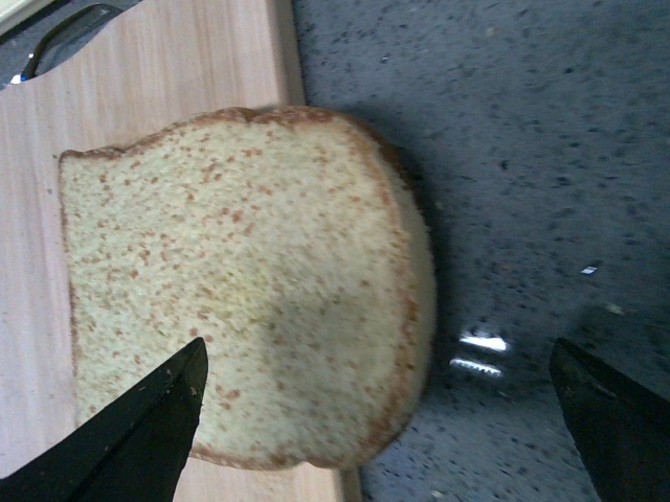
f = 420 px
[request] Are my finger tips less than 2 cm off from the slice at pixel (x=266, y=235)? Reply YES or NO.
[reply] NO
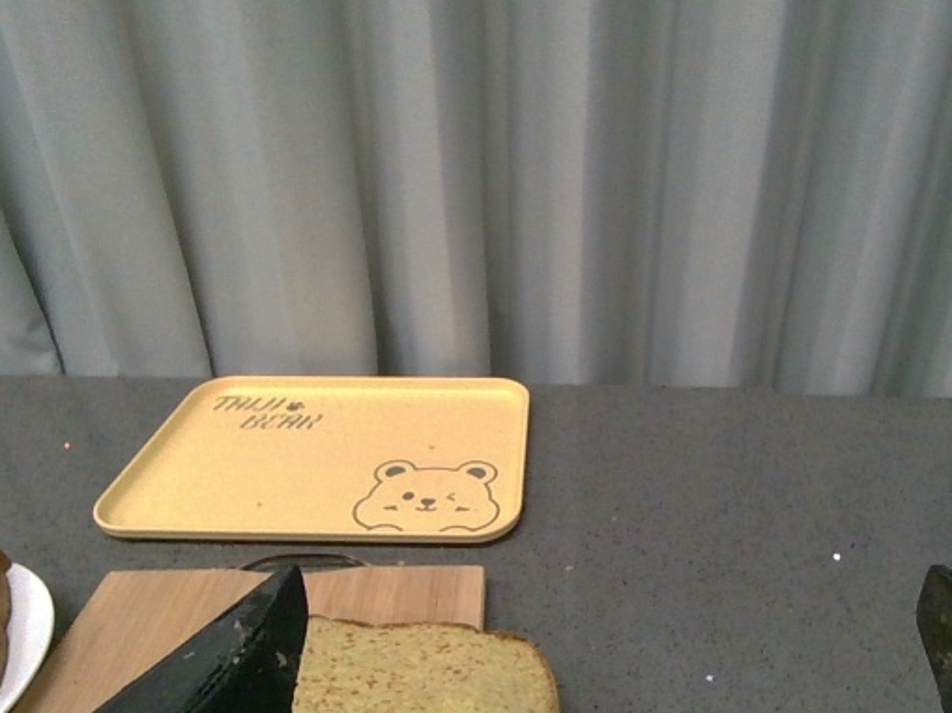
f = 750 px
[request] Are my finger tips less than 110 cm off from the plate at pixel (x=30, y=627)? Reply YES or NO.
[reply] YES
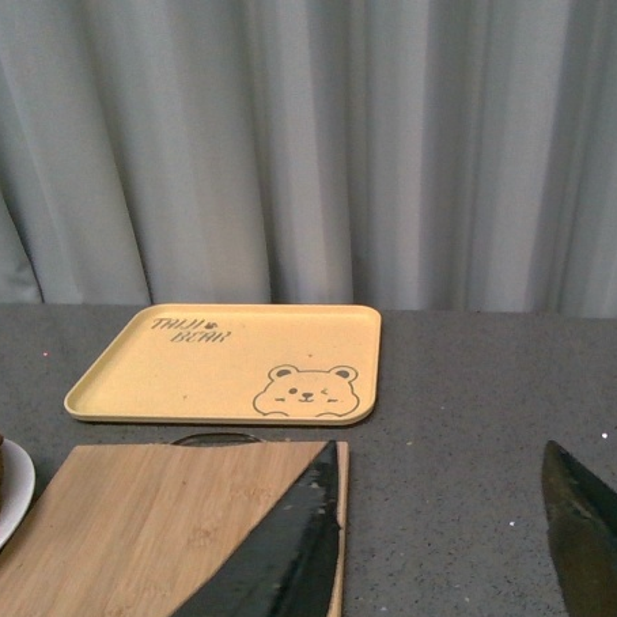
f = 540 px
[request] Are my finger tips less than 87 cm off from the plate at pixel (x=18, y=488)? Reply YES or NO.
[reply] YES
